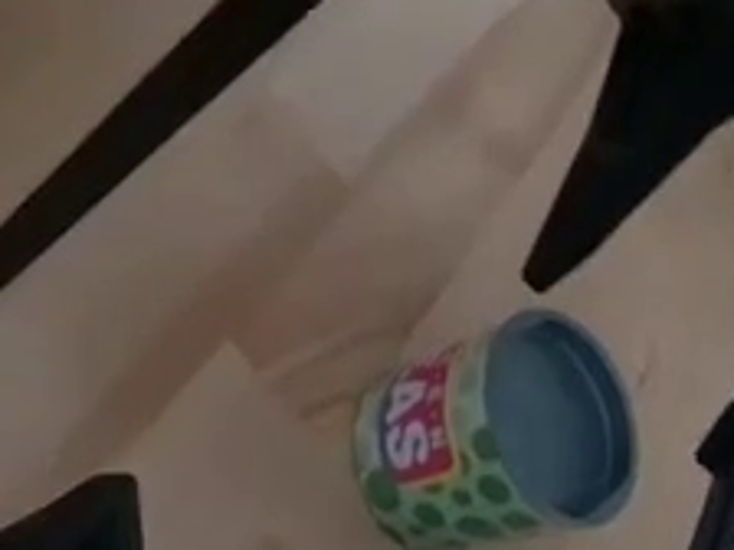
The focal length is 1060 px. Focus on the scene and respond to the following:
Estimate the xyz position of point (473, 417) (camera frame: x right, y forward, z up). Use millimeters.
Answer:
(29, 286, -39)

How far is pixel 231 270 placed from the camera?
1.038 ft

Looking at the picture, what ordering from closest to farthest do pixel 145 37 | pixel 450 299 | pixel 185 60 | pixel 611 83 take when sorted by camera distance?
pixel 185 60
pixel 611 83
pixel 145 37
pixel 450 299

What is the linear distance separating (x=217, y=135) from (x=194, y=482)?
110 mm

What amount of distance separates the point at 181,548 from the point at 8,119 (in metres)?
0.123

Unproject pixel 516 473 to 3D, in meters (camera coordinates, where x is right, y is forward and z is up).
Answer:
(0.040, 0.284, -0.054)

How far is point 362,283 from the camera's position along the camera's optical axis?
35.0 centimetres

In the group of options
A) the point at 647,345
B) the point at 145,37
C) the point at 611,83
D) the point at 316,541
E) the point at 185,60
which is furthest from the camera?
the point at 647,345

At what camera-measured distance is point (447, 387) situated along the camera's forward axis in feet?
0.978

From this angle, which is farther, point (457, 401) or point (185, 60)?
point (457, 401)

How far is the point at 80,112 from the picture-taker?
30.0 cm

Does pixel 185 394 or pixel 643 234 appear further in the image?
pixel 643 234

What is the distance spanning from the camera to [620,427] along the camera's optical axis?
322mm

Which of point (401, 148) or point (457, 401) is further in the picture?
point (401, 148)

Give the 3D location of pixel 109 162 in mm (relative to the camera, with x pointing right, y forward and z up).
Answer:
(-50, 209, 22)

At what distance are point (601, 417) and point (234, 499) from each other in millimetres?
115

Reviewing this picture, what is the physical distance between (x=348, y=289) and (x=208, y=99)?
6.47 inches

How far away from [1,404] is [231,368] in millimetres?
69

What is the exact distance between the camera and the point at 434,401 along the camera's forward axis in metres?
0.300

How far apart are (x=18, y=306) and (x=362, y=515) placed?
119mm

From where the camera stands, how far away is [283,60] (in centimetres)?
36.1

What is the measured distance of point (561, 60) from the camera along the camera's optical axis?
0.477 metres

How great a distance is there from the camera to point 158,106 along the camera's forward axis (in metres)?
0.190
